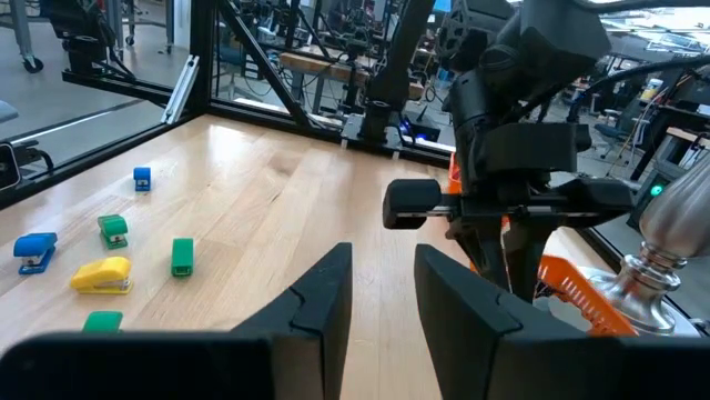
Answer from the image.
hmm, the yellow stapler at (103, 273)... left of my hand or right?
left
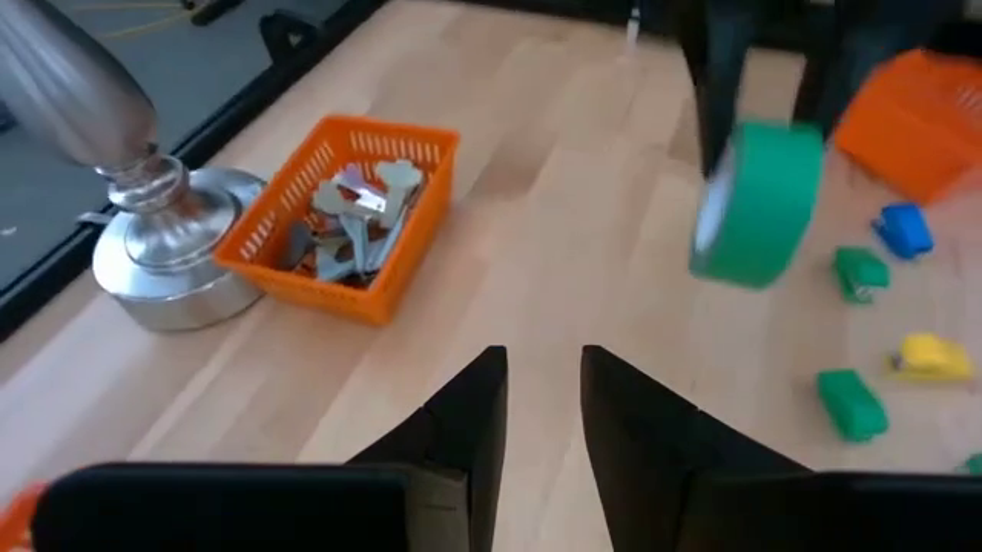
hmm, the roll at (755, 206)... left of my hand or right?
right
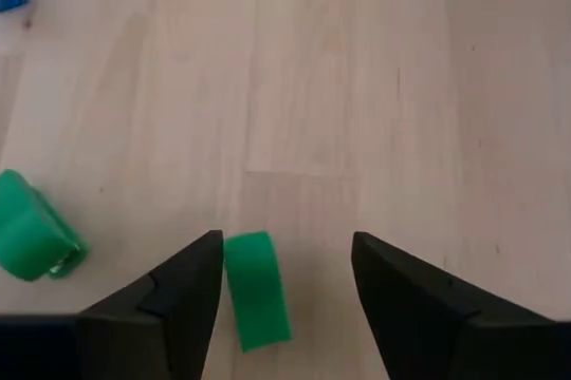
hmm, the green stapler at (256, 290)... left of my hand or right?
left
